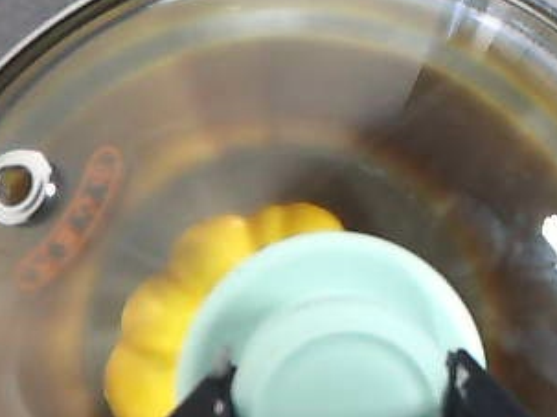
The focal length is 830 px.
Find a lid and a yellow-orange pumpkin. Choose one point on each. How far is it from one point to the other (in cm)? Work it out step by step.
Lid: pixel (513, 147), depth ≈ 16.1 cm
Yellow-orange pumpkin: pixel (155, 331), depth ≈ 15.5 cm
Gap across the image ≈ 7.6 cm
Depth gap = 16.1 - 15.5 = 0.6 cm
Total distance = √(gap across the image² + depth gap²) = √(7.6² + 0.6²) = 7.6 cm
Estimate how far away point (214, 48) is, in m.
0.156
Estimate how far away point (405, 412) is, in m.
0.105
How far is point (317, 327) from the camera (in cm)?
10.7
